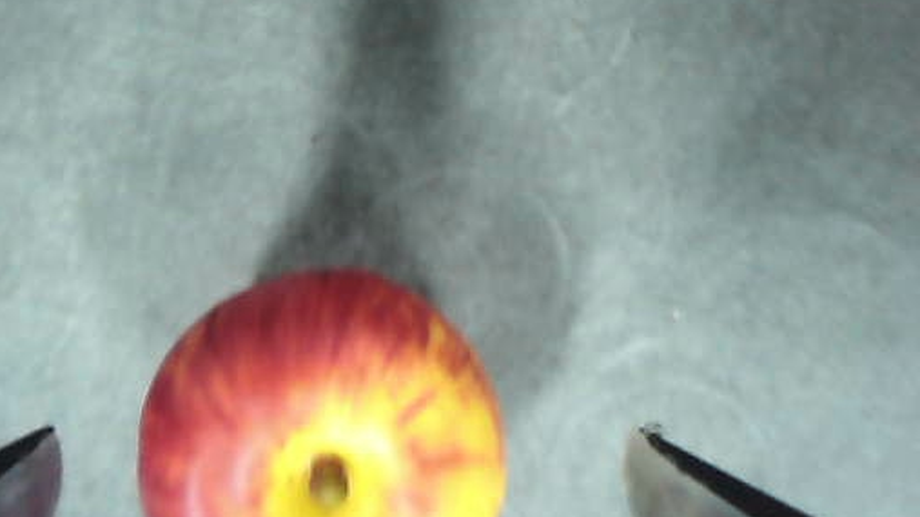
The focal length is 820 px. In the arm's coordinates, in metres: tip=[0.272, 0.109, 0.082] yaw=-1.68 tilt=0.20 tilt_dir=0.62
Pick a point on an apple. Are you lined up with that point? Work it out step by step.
Apple: at (323, 454)
Where the gripper would land: (361, 422)
Gap right in the image ≈ -0.007 m
Gap up in the image ≈ -0.008 m
Image right, in the arm's axes = (cos(yaw), sin(yaw)) = (cos(-1.68), sin(-1.68)) = (-0.109, -0.994)
Image up, in the arm's axes = (-sin(yaw), cos(yaw)) = (0.994, -0.109)
Move = gap right × image right + gap up × image up = -0.007 × (-0.109, -0.994) + (-0.008) × (0.994, -0.109) = (-0.007, 0.008) m
Target = tip + move = (0.272, 0.109) + (-0.007, 0.008) = (0.265, 0.117) m
Distance to move = √((-0.007)² + 0.008²) = 0.011 m
Lined up (within 0.02 m)? 0.011 < 0.02, so yes
